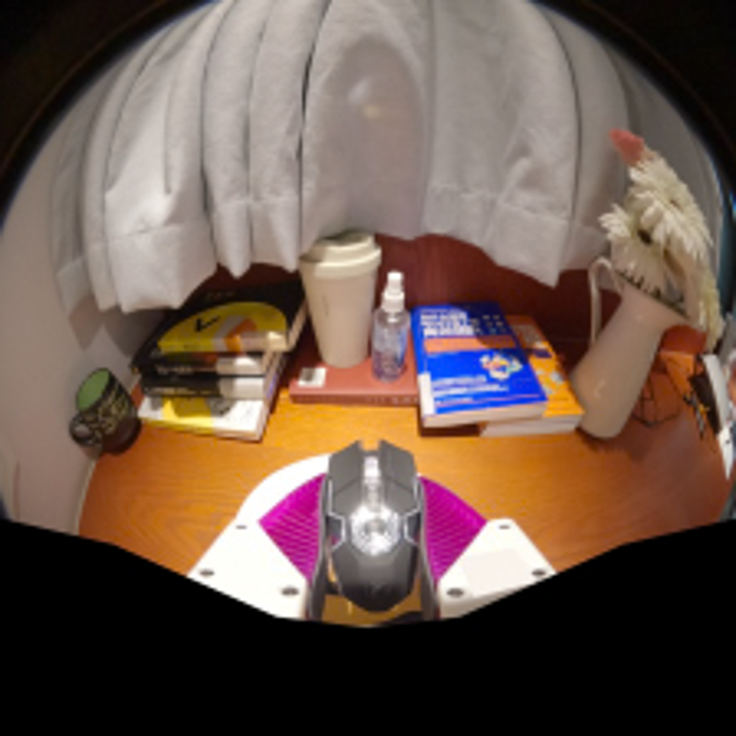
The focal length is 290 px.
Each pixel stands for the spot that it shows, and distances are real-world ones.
distance between the spot at [297, 481] and the spot at [175, 231] = 26 cm
distance between the spot at [139, 481] and the spot at [484, 340] = 51 cm
distance between the spot at [422, 333] and the spot at [566, 415] = 23 cm
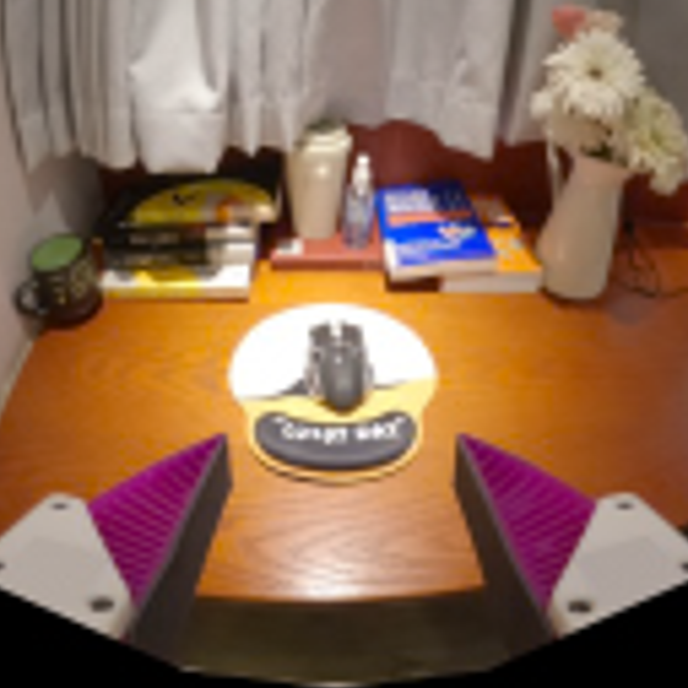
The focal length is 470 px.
distance between the spot at [154, 8] and the spot at [593, 560] = 55 cm
distance between the spot at [100, 295] and the spot at [436, 544] = 52 cm
distance between the spot at [268, 73] and the spot at [474, 322] = 40 cm
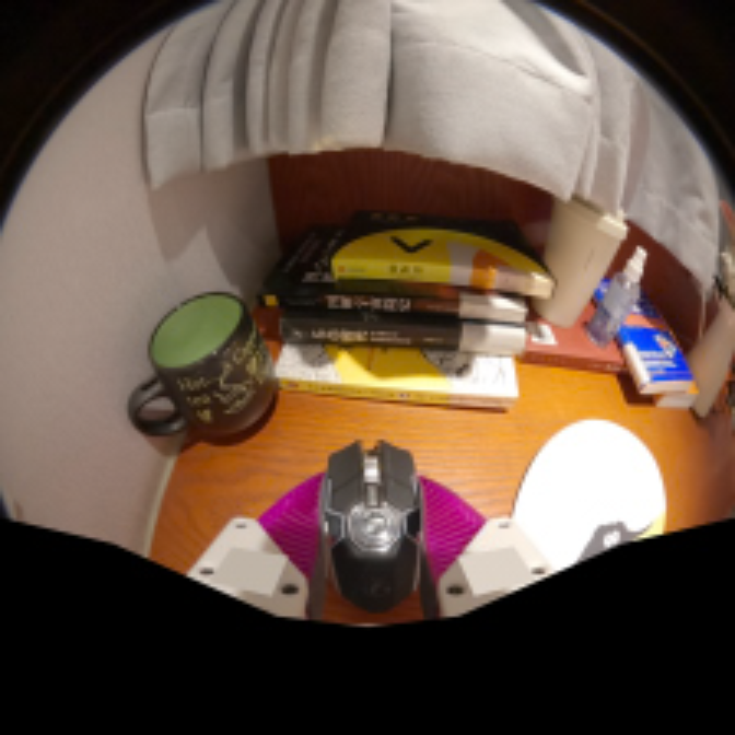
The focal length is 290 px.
distance between the spot at [477, 441] and the spot at [195, 178] = 35 cm
distance between the spot at [218, 552] and the spot at [431, 333] = 22 cm
distance between the spot at [559, 513] and the spot at [224, 398] = 27 cm
